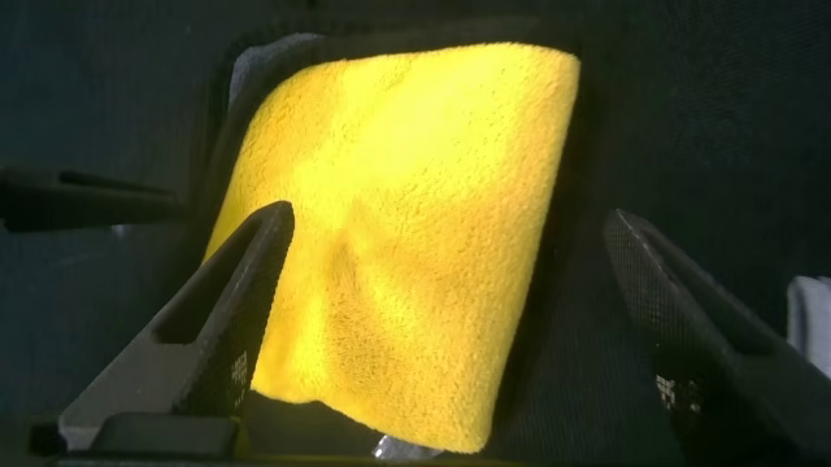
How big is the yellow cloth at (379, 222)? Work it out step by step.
Physical size ≈ 12.5 cm
Edges: (331, 406), (425, 52)
Apparent size = √((425 - 331)² + (406 - 52)²) = 366 px
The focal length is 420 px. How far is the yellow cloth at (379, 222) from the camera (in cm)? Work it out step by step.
Depth = focal length · physical size / apparent size = 420 · 12.5 / 366 = 14.3 cm
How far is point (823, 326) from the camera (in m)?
0.13
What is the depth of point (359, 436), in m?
0.18
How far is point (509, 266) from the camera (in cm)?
13.2
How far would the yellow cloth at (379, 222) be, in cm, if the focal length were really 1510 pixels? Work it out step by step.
Depth = focal length · physical size / apparent size = 1510 · 12.5 / 366 = 51.6 cm
